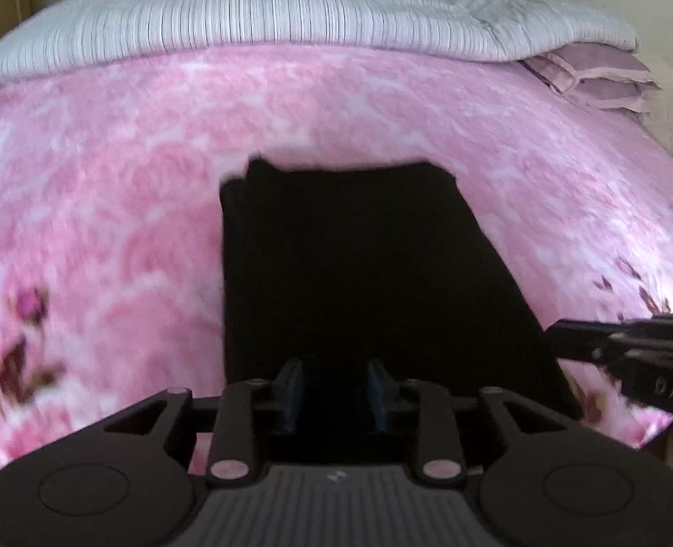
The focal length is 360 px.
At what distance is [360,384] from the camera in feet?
0.558

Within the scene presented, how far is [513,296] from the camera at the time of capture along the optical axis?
0.711 ft

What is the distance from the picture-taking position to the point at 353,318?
194 millimetres

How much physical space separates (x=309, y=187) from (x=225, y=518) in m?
0.233

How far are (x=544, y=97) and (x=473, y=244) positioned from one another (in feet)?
2.485

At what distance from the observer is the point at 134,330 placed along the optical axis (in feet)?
0.739

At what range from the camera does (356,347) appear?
0.603 feet

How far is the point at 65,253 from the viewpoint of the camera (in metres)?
0.258

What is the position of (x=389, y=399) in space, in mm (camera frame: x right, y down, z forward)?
(15, 36, 98)

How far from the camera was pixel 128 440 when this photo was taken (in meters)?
0.062

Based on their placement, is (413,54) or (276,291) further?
(413,54)

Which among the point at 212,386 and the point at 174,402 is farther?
the point at 212,386

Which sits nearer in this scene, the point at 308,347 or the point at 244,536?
the point at 244,536

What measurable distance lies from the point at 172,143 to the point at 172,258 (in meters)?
0.197

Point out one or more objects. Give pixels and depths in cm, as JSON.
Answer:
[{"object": "grey striped quilt", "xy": [295, 23], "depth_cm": 60.8}, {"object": "pink rose-patterned bed cover", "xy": [101, 222], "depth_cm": 29.0}, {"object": "black folded garment", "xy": [353, 270], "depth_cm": 21.3}]

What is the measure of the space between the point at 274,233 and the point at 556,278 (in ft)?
0.907

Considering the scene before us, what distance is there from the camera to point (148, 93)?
1.559 ft

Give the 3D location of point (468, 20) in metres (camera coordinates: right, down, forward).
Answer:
(0.340, -0.651, 0.717)
